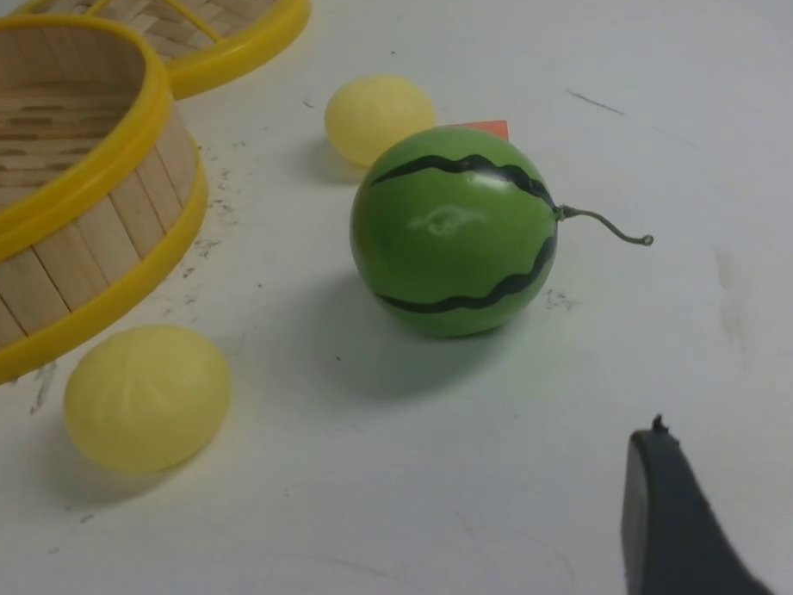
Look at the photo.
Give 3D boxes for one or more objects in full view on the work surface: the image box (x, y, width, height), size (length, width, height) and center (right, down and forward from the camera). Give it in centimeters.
yellow ball: [64, 325, 168, 148]; [5.2, 3.9, 3.7]; [-8.2, 3.8, 27.4] cm

